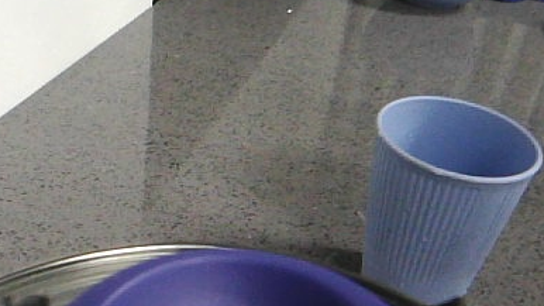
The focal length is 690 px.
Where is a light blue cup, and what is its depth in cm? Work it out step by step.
Position in the image: (455, 203)
Edges: (372, 167), (504, 227)
Span in pixels = sqrt((504 - 372)**2 + (227 - 167)**2) = 145 px
Actual span ~ 7.1 cm
Distance from the camera = focal length * actual span / span in pixels = 690 * 7.1 / 145 = 33.8 cm
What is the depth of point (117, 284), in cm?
10.1
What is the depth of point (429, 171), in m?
0.325
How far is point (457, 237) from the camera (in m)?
0.339
